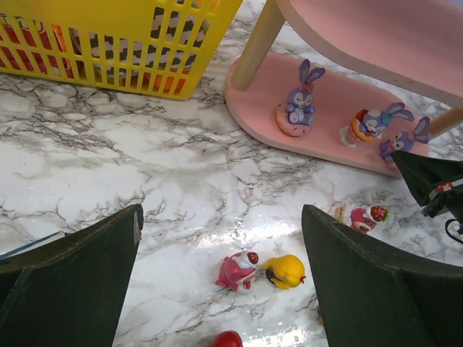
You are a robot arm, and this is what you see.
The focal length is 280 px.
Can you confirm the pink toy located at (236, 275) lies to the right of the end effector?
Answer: yes
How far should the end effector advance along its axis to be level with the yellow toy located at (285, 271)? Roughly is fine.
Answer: about 4 cm
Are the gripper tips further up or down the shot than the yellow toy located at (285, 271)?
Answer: up
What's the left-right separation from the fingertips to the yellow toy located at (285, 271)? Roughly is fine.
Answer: right: 7 cm
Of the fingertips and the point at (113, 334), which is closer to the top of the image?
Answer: the fingertips
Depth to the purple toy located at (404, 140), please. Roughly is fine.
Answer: about 44 cm
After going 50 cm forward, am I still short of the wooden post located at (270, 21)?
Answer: no
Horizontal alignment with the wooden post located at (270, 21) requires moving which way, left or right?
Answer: right
